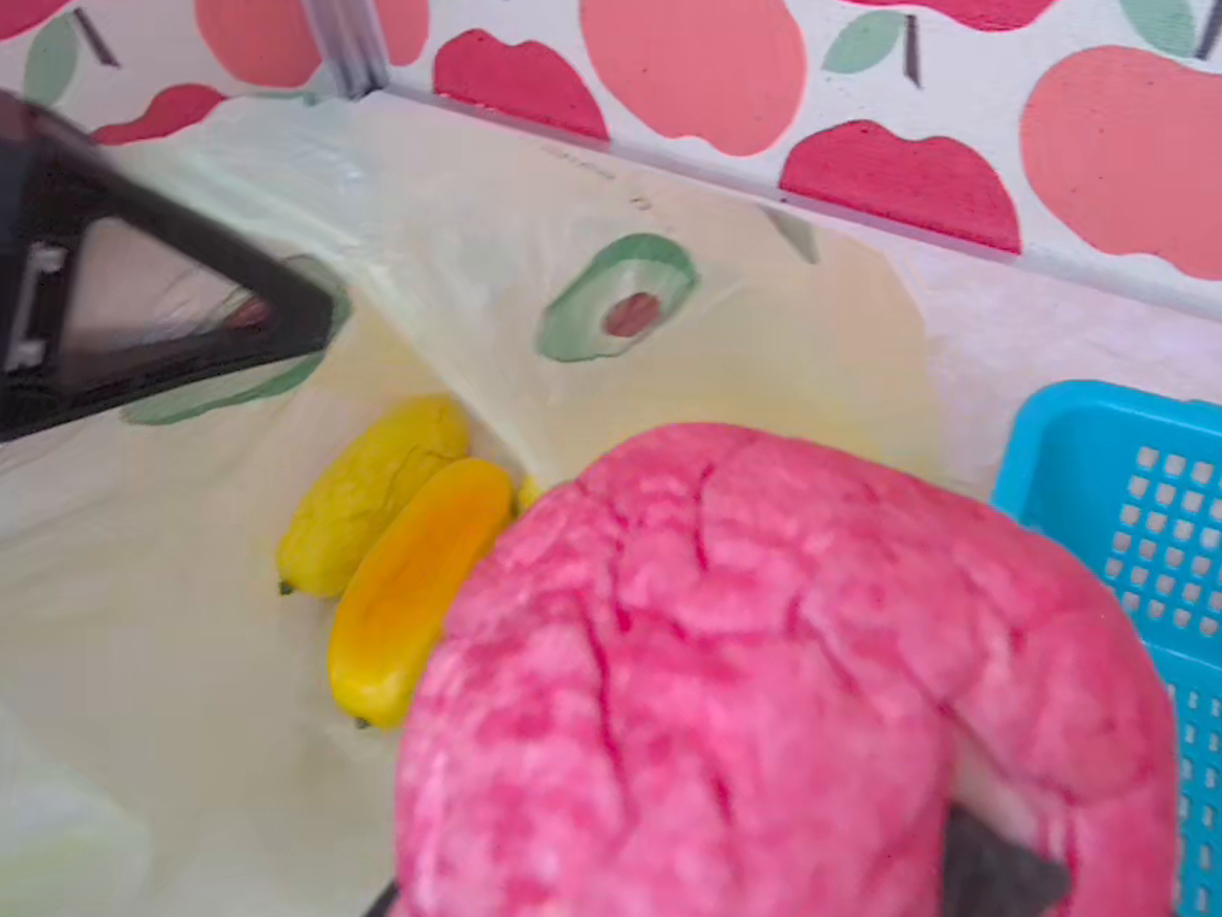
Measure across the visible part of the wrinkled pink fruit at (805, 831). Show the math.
Actual size ≈ 6.2 cm
Edges: (396, 831), (1178, 831)
Size in pixels = 1178 - 396 = 782 px
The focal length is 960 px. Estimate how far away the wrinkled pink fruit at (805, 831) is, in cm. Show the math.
Depth = focal length × actual size / size in pixels = 960 × 6.2 / 782 = 7.6 cm
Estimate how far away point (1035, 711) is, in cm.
7.7
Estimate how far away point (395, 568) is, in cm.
41.6
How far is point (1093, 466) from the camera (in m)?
0.400
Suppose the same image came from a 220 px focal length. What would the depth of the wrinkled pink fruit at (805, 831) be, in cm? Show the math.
Depth = focal length × actual size / size in pixels = 220 × 6.2 / 782 = 1.7 cm
